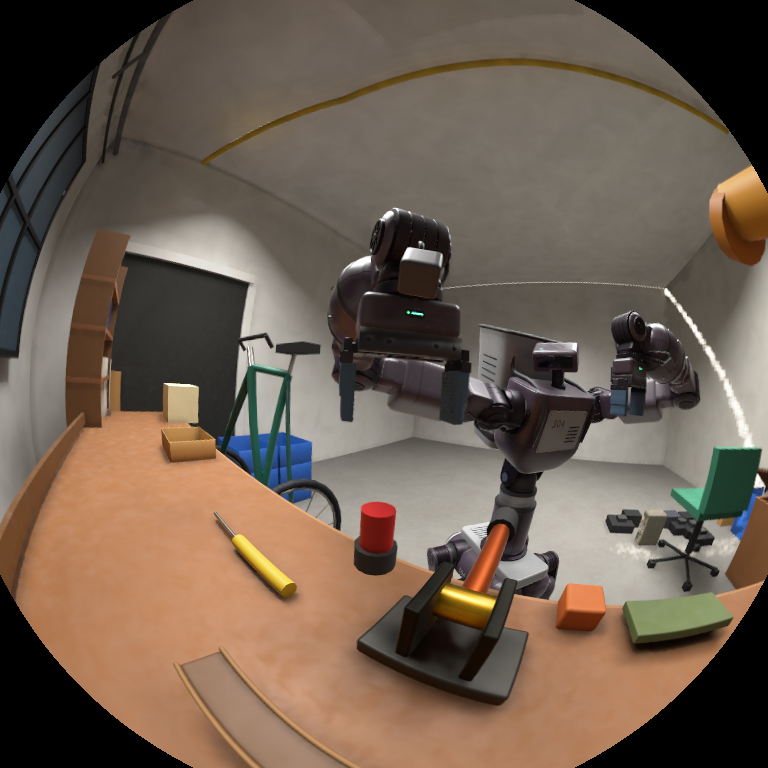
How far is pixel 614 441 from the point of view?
11.587 feet

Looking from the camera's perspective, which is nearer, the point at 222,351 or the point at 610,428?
the point at 222,351

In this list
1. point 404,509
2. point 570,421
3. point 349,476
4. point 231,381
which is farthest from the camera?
point 349,476

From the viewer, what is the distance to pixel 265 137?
1.549 m

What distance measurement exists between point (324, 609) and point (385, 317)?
1.349 ft

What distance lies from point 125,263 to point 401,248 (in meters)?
2.823

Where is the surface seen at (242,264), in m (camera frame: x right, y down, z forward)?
(-1.626, -1.374, 2.442)

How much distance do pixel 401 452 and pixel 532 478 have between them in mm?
3932

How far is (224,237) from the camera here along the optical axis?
85.88 inches

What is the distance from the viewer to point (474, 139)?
1.568 m

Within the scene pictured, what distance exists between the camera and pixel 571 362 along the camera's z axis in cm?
58.1

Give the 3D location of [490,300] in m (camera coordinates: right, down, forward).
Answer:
(2.341, -1.835, 5.149)

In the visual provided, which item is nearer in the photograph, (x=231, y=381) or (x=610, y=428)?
(x=231, y=381)

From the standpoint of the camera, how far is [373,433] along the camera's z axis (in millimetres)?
4769

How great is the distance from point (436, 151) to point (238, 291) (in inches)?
102.59

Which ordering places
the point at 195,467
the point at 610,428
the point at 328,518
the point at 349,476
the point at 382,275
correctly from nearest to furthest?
1. the point at 382,275
2. the point at 195,467
3. the point at 328,518
4. the point at 349,476
5. the point at 610,428

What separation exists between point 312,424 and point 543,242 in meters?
4.508

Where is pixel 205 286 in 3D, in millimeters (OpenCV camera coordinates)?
(-1857, -1014, 2107)

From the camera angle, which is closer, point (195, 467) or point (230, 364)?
point (195, 467)

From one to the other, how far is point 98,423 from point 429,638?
168.9 cm

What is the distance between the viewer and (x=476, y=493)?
272.8cm

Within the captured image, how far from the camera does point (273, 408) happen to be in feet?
9.816

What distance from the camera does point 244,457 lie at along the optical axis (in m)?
1.789
